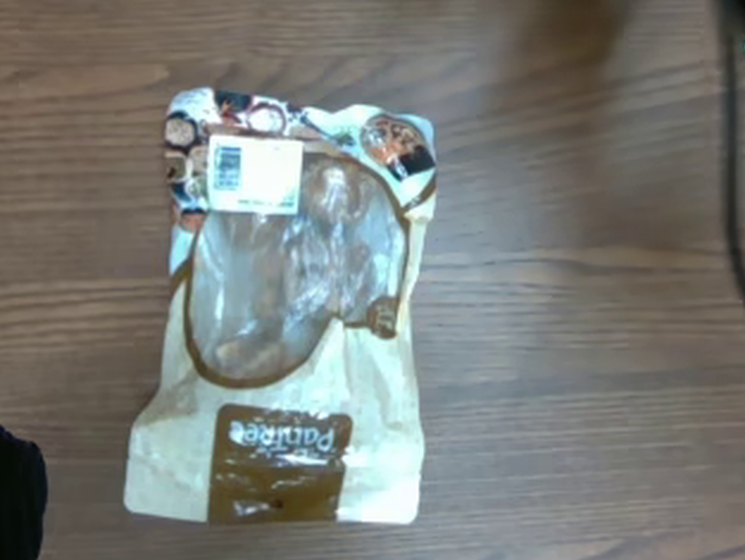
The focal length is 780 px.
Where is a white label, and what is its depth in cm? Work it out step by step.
Pixel: (253, 163)
Endpoints: (208, 172), (298, 177)
Span in the image = √((298 - 208)² + (177 - 172)²) = 90 px
Physical span ≈ 4.7 cm
Depth = focal length · physical span / span in the image = 780 · 4.7 / 90 = 40.7 cm
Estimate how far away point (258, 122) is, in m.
0.420
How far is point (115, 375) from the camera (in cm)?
42.1
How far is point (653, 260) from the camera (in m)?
0.454
